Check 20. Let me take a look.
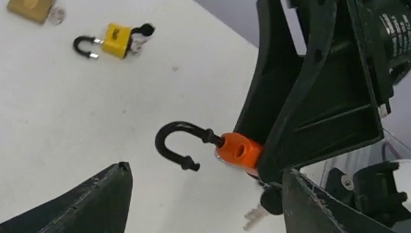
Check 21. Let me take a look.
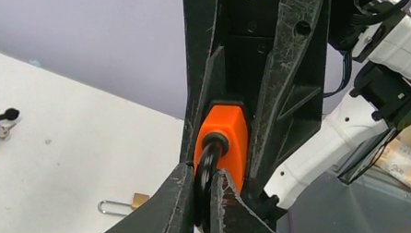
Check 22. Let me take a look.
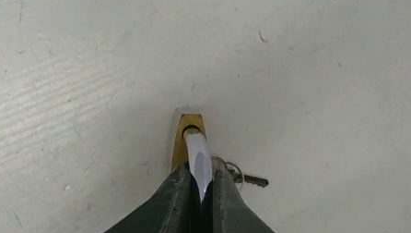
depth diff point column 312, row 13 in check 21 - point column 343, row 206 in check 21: -67.0 centimetres
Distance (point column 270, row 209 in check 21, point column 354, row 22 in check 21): 33.8 centimetres
